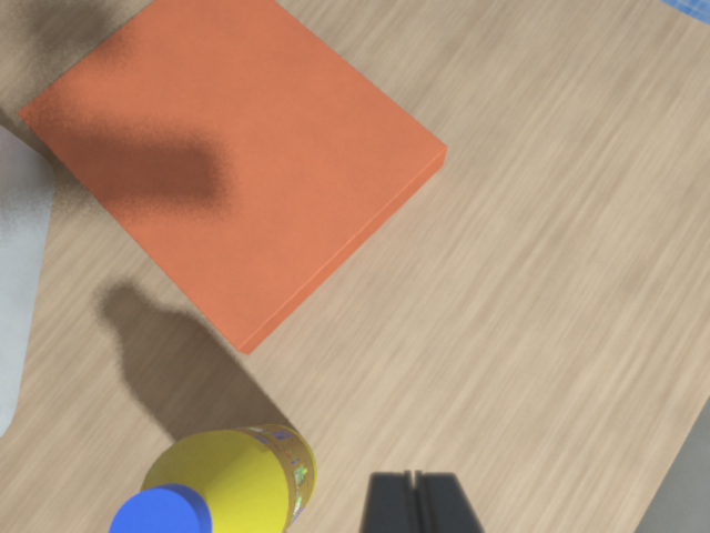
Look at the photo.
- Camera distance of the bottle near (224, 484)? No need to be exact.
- around 20 centimetres
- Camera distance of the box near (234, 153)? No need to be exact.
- around 37 centimetres
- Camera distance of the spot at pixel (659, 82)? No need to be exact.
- around 41 centimetres
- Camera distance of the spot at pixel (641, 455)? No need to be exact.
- around 34 centimetres
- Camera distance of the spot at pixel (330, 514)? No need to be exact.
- around 34 centimetres
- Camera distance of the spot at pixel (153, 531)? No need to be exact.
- around 17 centimetres
